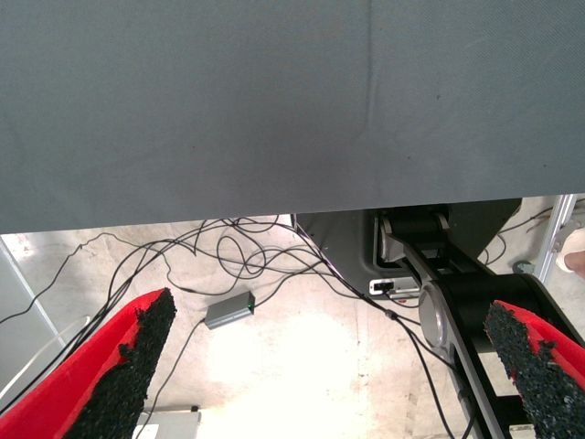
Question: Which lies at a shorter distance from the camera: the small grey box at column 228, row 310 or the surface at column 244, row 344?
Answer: The small grey box at column 228, row 310

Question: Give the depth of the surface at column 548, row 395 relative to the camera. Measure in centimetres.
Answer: About 7.4 centimetres

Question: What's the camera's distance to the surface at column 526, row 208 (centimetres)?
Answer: About 130.2 centimetres

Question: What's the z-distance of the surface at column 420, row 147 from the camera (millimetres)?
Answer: About 258 millimetres

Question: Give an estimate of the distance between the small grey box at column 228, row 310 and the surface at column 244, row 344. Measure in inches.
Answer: About 12.0 inches

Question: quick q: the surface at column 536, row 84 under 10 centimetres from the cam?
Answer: No

